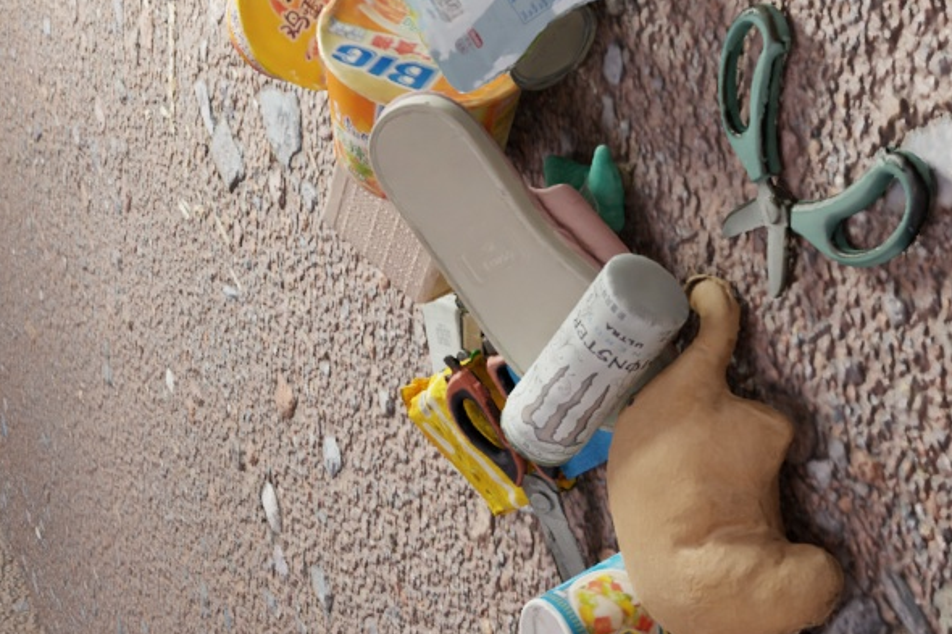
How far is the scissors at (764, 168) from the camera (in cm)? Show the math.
Edges: (772, 5), (772, 296)
True size across the line of sight ≈ 15.9 cm
Apparent size = 296 - 5 = 291 px
Focal length ≈ 1480 px
Depth = focal length × true size / apparent size = 1480 × 15.9 / 291 = 80.9 cm
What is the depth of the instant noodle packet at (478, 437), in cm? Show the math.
Edges: (437, 372), (524, 507)
True size across the line of sight ≈ 12.0 cm
Apparent size = √((524 - 437)² + (507 - 372)²) = 161 px
Depth = focal length × true size / apparent size = 1480 × 12.0 / 161 = 110.3 cm
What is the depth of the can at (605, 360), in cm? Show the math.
Edges: (667, 270), (525, 457)
True size across the line of sight ≈ 14.5 cm
Apparent size = √((667 - 525)² + (457 - 270)²) = 235 px
Depth = focal length × true size / apparent size = 1480 × 14.5 / 235 = 91.3 cm
